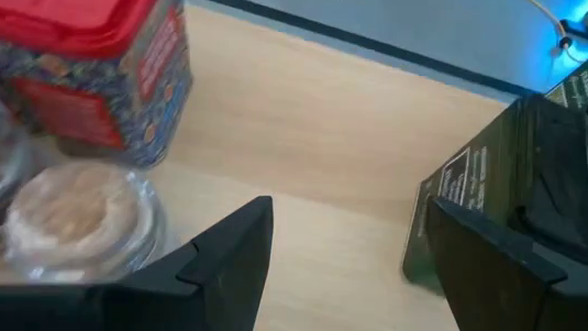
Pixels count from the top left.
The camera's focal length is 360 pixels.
If the gripper pulled the lid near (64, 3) sideways toward itself, which way would the lid slide, right or left, from the camera's view?
right
If the gripper closed right now aiming at the red-lidded jar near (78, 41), on which side of the red-lidded jar, from the camera's view, would the gripper close, left or right?
right
To keep clear of the red-lidded jar, which way should the gripper head, right or left, from the camera's view?
right
Turn this photo upside down. Is the gripper then to the right or left of the lid?
left
